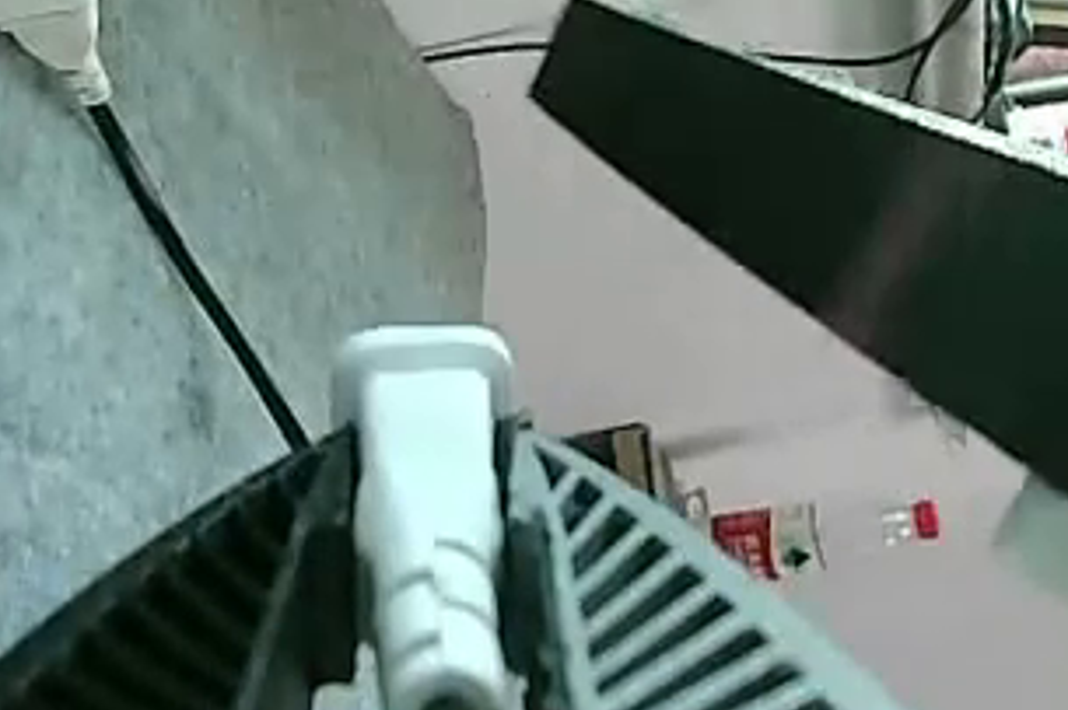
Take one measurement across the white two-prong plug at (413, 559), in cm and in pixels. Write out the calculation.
Physical size ≈ 1.0 cm
Edge pixels: (358, 559), (498, 559)
Size in pixels = 498 - 358 = 140 px
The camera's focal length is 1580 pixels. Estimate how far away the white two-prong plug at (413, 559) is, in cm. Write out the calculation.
Depth = focal length · physical size / size in pixels = 1580 · 1.0 / 140 = 11.3 cm
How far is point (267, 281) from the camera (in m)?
0.482
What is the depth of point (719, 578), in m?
0.108
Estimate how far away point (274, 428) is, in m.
0.465
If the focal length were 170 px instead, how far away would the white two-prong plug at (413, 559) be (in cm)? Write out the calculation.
Depth = focal length · physical size / size in pixels = 170 · 1.0 / 140 = 1.2 cm
